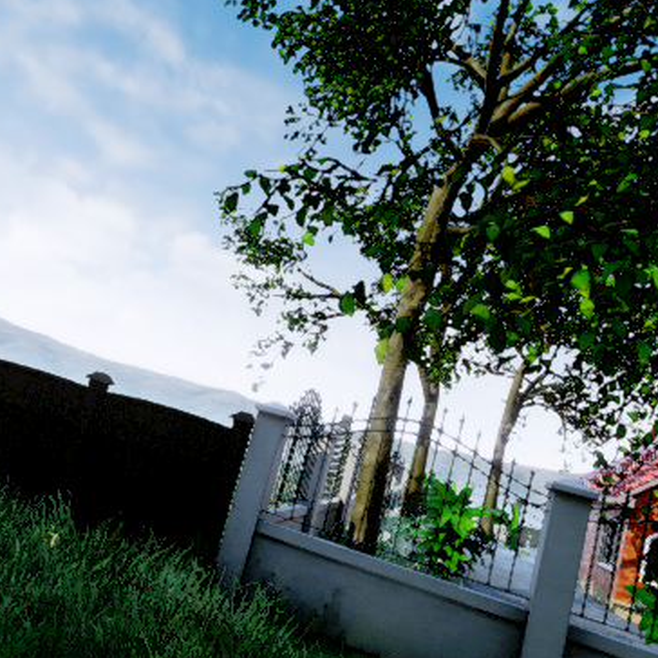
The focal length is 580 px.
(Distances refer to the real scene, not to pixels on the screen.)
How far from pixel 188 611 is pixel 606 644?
404 centimetres

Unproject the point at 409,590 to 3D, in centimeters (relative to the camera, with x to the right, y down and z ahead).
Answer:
(82, 281, 623)

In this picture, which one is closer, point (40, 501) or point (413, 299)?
point (40, 501)

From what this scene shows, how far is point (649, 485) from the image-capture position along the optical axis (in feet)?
59.4

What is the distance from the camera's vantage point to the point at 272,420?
6.91 m

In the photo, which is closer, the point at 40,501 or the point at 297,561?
the point at 297,561

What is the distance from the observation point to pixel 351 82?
11.8 metres

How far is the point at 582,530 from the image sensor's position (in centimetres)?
600

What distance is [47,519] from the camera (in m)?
6.71

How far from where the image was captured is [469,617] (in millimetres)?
6074

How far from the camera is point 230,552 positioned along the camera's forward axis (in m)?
6.59

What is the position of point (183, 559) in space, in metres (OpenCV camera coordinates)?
(-1.75, 2.73, 6.60)

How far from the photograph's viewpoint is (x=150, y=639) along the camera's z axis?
4378 millimetres

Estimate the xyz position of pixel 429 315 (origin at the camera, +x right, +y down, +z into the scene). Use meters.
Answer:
(0.27, -0.03, 1.68)

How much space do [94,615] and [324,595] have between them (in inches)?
101

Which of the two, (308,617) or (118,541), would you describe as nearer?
(308,617)

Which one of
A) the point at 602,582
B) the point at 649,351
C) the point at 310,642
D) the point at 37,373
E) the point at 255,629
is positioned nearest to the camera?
the point at 649,351

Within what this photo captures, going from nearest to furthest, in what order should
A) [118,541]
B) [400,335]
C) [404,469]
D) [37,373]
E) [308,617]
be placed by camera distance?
[308,617] < [118,541] < [37,373] < [400,335] < [404,469]

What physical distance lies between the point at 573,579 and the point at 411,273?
4471 mm

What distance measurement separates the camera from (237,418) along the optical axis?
6908 millimetres

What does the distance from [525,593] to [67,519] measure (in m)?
13.3

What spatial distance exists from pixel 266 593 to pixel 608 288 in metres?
5.70

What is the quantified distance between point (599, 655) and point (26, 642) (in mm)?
5223
